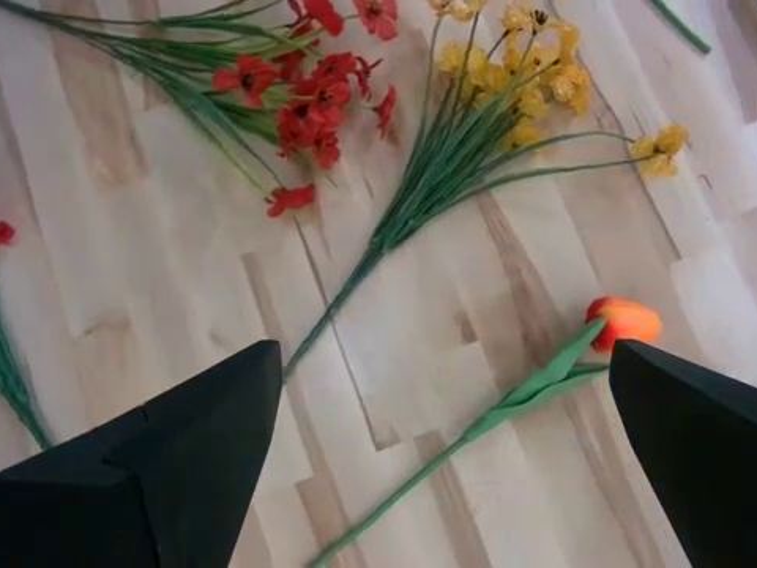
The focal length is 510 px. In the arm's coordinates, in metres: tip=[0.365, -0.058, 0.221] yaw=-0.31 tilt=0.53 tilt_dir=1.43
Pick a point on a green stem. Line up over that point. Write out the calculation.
Green stem: pixel (344, 541)
Where the gripper would land: (462, 364)
Error right in the image ≈ -0.077 m
Error up in the image ≈ -0.112 m
Image right, in the arm's axes = (cos(yaw), sin(yaw)) = (cos(-0.31), sin(-0.31)) = (0.952, -0.305)
Image up, in the arm's axes = (-sin(yaw), cos(yaw)) = (0.305, 0.952)
Move = error right * image right + error up * image up = -0.077 * (0.952, -0.305) + (-0.112) * (0.305, 0.952) = (-0.107, -0.083) m
Goal = tip + move = (0.365, -0.058) + (-0.107, -0.083) = (0.258, -0.141) m
Length of the move = sqrt((-0.107)^2 + (-0.083)^2) = 0.135 m
Lined up before the move (within 0.02 m)? 0.135 >= 0.02, so no
